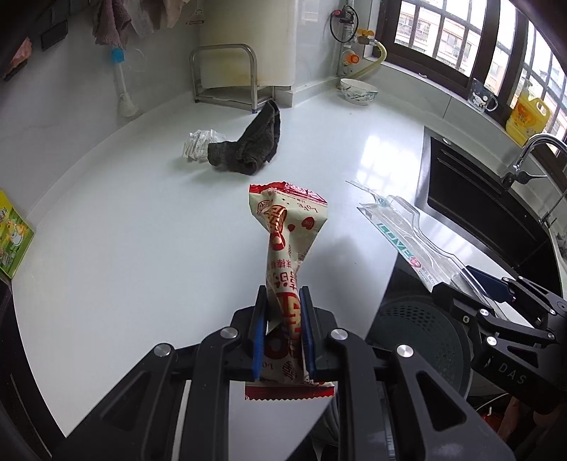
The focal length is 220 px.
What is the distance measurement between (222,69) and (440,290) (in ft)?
1.845

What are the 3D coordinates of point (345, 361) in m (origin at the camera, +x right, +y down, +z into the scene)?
(0.021, 0.042, 0.063)

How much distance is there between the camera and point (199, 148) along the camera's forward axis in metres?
0.290

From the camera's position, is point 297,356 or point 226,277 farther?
point 226,277

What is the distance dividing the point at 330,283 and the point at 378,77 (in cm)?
70.2

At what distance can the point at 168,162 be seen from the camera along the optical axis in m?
0.319

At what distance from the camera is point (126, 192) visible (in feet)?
0.910

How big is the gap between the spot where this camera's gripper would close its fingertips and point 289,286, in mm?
43

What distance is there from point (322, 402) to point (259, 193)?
17.7 cm

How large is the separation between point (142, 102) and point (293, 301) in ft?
1.820

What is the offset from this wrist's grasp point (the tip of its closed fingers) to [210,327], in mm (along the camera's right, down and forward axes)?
(-68, 48, 51)

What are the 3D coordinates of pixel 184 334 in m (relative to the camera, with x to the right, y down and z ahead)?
(-0.094, 0.091, 0.175)

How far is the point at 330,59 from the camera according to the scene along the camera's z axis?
0.497 meters

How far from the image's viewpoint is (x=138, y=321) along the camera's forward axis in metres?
0.175

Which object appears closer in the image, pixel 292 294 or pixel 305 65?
pixel 292 294

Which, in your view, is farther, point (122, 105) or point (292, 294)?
point (122, 105)

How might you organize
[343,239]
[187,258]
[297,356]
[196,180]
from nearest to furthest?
[297,356] → [187,258] → [343,239] → [196,180]

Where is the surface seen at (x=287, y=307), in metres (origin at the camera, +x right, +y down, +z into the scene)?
(0.002, 0.029, 0.088)

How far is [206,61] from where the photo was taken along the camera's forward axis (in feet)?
1.246

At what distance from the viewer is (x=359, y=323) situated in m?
0.191

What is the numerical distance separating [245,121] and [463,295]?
0.462 metres

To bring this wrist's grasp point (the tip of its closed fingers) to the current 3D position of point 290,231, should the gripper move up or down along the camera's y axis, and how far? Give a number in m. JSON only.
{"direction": "up", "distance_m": 0.038}

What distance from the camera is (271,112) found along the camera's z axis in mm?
265

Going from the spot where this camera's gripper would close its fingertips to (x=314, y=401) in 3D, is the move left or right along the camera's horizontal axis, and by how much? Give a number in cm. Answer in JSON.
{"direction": "right", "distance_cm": 2.6}

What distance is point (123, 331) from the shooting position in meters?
0.165

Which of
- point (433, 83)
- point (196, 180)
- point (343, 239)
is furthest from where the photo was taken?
point (433, 83)

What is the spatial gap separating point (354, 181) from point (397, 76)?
20.97 inches
